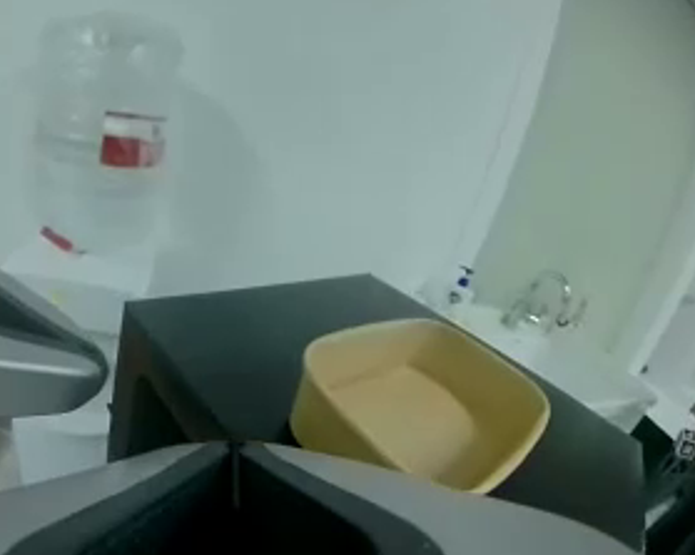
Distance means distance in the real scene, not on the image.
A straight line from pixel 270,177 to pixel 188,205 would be 22.4 cm long.
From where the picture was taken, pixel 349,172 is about 98.7 cm away.
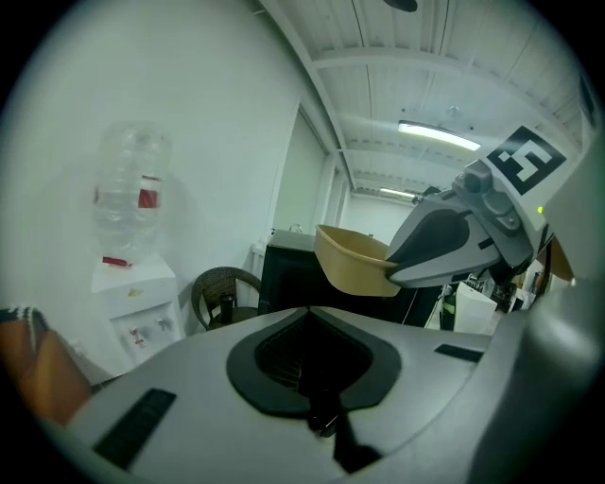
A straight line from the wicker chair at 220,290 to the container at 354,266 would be 103.4 cm long.
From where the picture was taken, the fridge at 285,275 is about 24.8 cm away.
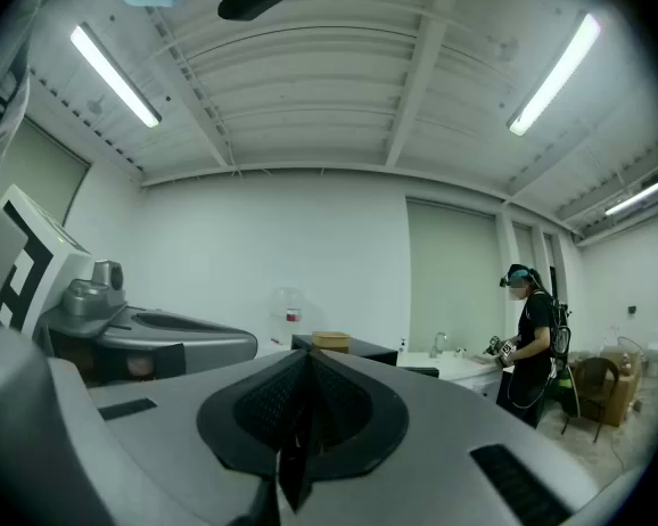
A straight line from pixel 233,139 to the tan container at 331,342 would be 216.2 cm long.
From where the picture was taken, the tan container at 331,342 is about 68.0 cm away.
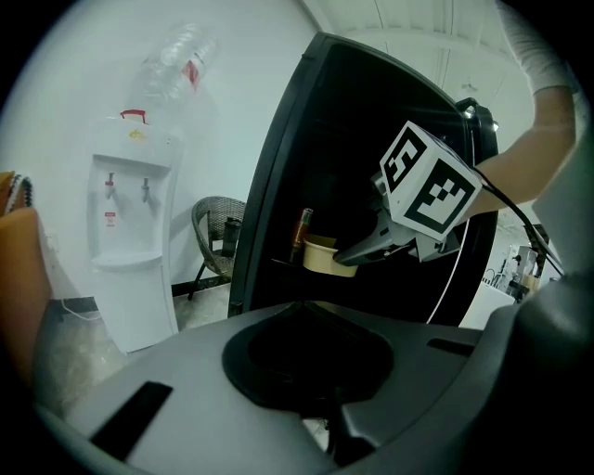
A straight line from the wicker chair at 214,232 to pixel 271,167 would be 74.5 cm long.
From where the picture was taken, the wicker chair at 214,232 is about 74.6 cm away.
